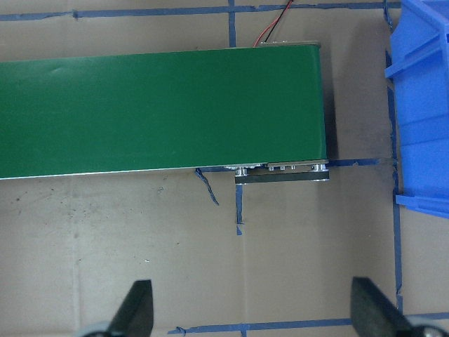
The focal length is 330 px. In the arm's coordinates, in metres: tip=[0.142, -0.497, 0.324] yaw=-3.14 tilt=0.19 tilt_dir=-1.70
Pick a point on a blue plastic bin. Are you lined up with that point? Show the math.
Blue plastic bin: at (418, 71)
Where the gripper would land: (230, 223)
Gap right in the picture ~ 0.248 m
Gap up in the picture ~ 0.197 m
Picture right, in the arm's axes = (cos(yaw), sin(yaw)) = (cos(-3.14), sin(-3.14)) = (-1.000, -0.002)
Picture up, in the arm's axes = (-sin(yaw), cos(yaw)) = (0.002, -1.000)
Move = gap right * picture right + gap up * picture up = 0.248 * (-1.000, -0.002) + 0.197 * (0.002, -1.000) = (-0.248, -0.197) m
New position = tip + move = (0.142, -0.497) + (-0.248, -0.197) = (-0.106, -0.694) m
Distance to move = sqrt((-0.248)**2 + (-0.197)**2) = 0.317 m
Lined up (within 0.02 m)? 0.317 >= 0.02, so no
